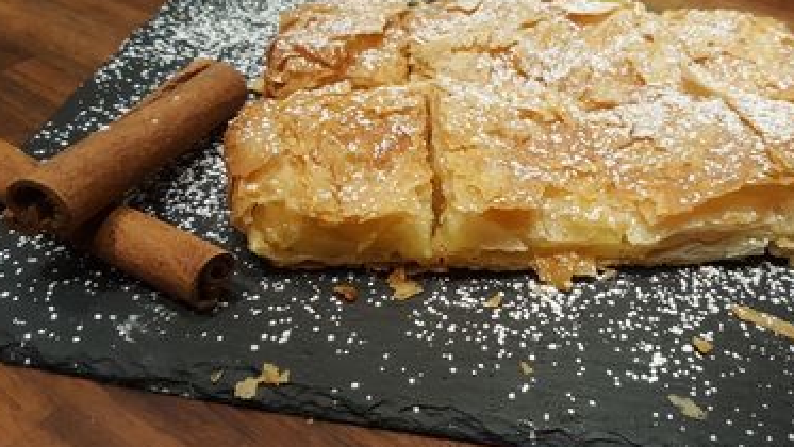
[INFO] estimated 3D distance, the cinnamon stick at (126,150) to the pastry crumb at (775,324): 194 mm
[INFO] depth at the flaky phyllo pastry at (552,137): 405 mm
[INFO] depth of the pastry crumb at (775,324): 385 mm
